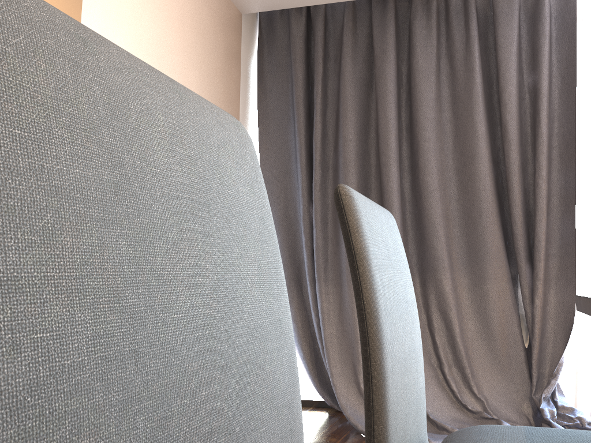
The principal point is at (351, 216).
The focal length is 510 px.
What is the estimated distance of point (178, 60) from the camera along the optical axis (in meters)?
2.48

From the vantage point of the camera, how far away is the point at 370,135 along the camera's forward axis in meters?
3.26

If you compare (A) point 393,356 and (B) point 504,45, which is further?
(B) point 504,45

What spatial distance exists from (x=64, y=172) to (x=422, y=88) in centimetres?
304

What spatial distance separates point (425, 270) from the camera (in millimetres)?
3041

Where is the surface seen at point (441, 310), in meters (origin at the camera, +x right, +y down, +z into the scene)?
(0.53, 0.55, 2.96)

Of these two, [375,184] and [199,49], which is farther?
[375,184]

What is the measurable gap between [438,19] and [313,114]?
1007 mm

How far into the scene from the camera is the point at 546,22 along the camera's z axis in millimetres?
3036

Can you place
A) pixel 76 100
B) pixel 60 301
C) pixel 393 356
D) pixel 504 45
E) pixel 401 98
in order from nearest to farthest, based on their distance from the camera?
pixel 60 301 → pixel 76 100 → pixel 393 356 → pixel 504 45 → pixel 401 98

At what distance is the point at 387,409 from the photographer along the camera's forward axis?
31.4 inches

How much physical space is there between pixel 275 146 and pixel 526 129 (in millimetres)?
1615

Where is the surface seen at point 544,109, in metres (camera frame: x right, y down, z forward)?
(1.13, -0.63, 2.98)

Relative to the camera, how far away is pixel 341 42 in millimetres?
3303

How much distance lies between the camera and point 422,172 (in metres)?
3.08

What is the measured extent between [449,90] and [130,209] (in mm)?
3098

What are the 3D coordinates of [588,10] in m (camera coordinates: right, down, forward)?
(1.50, -1.30, 3.20)

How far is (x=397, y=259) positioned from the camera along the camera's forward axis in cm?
103

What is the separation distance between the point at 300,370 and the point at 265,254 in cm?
311

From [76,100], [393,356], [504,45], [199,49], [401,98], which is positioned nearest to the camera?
[76,100]

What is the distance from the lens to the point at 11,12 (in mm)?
264

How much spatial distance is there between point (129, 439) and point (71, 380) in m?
0.05

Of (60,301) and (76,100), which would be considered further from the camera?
(76,100)
